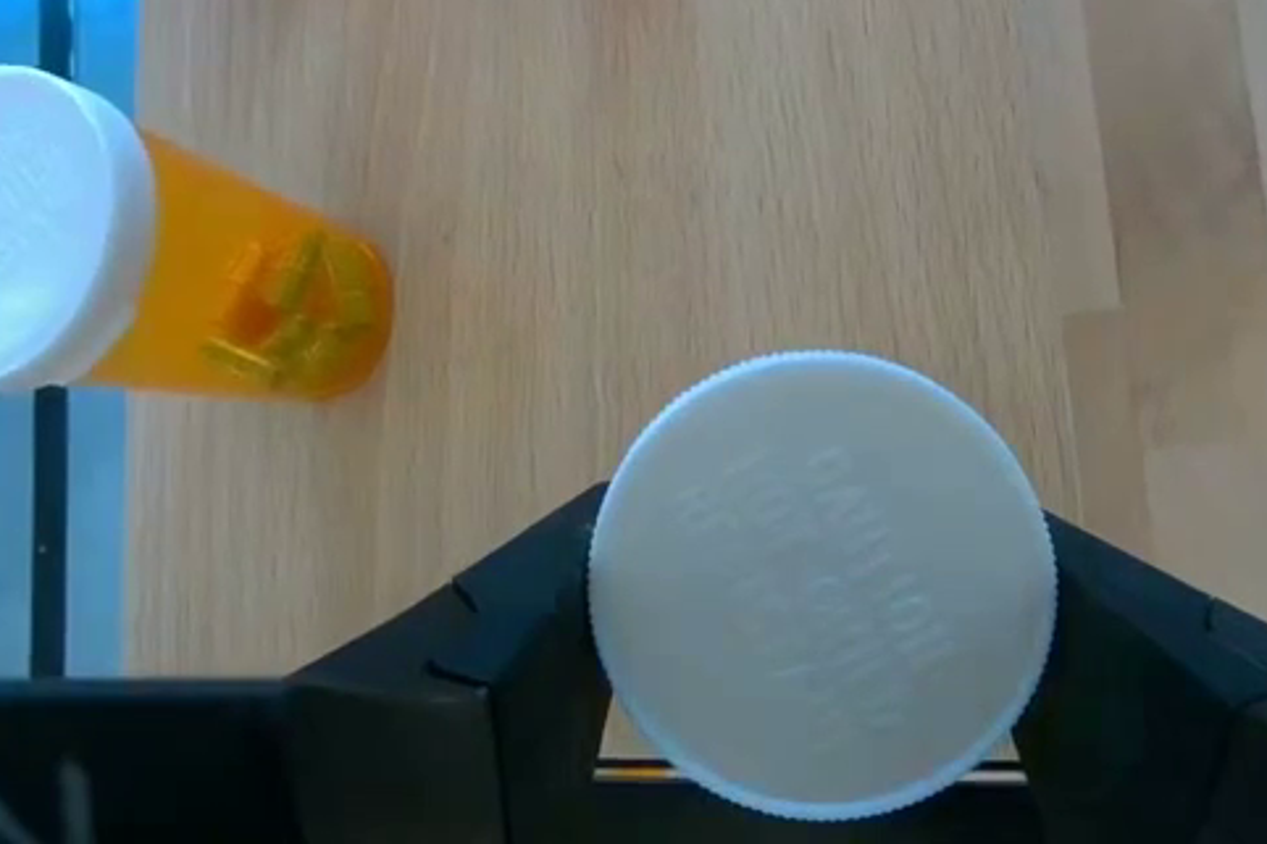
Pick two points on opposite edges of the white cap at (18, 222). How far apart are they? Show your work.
Physical span ≈ 4.7 cm
Opposite edges: (18, 69), (18, 387)
Span in pixels = 387 − 69 = 318 px
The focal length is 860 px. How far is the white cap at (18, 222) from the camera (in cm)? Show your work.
Distance from the camera = focal length × physical span ÷ span in pixels = 860 × 4.7 ÷ 318 = 12.7 cm
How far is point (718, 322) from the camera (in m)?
0.165
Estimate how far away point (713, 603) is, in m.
0.086
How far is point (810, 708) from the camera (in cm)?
8.4
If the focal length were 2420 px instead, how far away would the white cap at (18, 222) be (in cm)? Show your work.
Distance from the camera = focal length × physical span ÷ span in pixels = 2420 × 4.7 ÷ 318 = 35.8 cm
